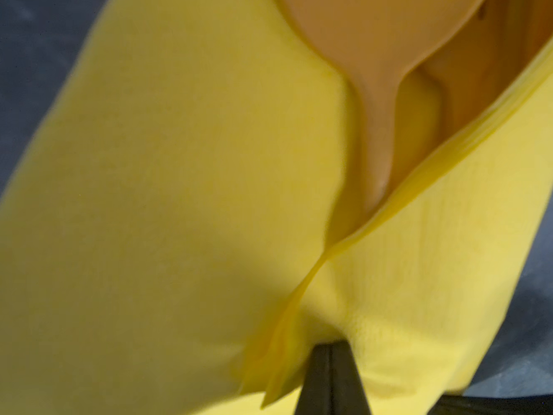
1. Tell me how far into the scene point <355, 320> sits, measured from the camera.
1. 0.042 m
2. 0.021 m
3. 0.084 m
3. 0.084 m
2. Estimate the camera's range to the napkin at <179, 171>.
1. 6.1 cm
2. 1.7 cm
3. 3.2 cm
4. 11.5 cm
1. 6.1 cm
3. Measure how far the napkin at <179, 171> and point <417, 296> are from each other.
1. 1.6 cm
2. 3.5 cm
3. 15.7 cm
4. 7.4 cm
4. 7.4 cm
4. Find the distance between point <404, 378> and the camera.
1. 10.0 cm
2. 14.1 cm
1. 10.0 cm
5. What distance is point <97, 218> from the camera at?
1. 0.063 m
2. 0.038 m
1. 0.063 m
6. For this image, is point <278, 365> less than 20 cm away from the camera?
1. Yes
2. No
1. Yes
